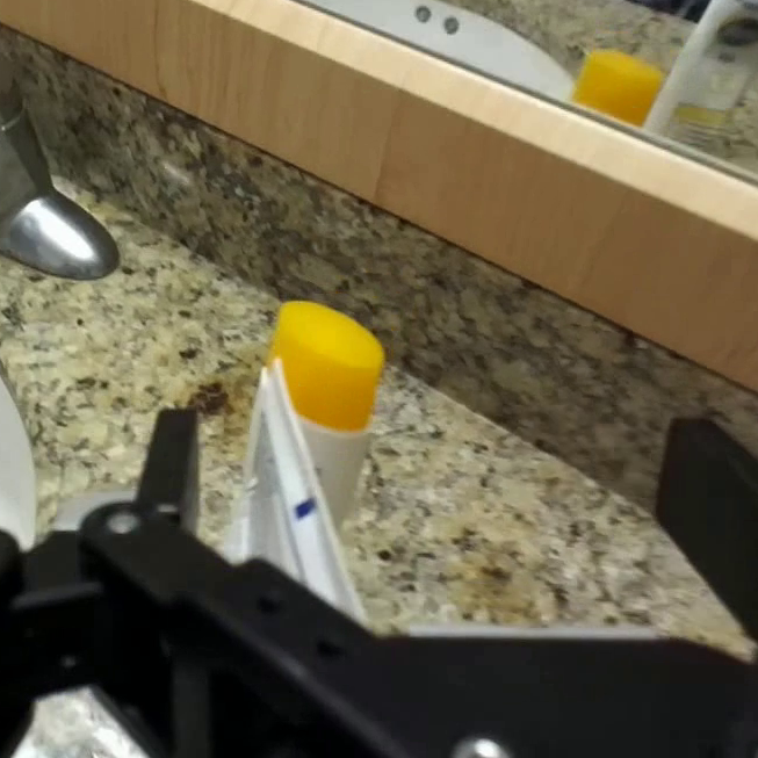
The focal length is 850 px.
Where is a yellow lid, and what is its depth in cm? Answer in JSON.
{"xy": [329, 349], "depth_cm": 25.2}
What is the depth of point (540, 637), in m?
0.097
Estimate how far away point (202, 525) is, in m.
0.340
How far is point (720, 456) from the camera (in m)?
0.141
